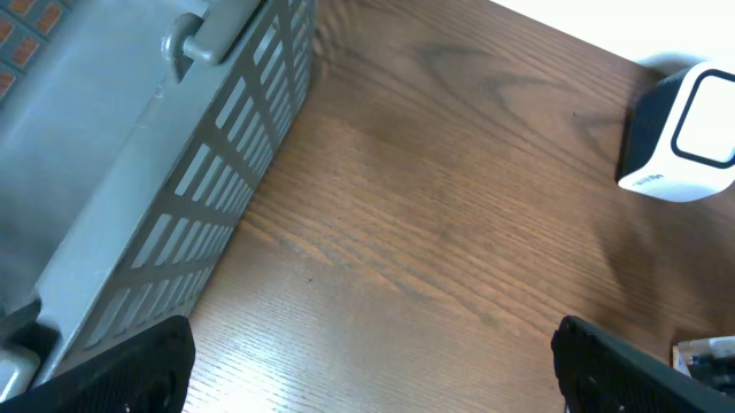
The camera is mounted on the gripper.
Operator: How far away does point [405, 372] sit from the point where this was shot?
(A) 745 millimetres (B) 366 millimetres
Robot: B
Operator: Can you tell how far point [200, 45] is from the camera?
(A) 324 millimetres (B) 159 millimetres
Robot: B
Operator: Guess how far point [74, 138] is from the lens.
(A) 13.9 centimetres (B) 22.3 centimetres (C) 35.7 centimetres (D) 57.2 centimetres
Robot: C
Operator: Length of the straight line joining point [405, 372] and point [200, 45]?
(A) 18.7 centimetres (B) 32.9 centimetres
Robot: B
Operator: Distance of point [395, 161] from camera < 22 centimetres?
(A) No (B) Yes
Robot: A
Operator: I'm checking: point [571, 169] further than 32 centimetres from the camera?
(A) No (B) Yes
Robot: B
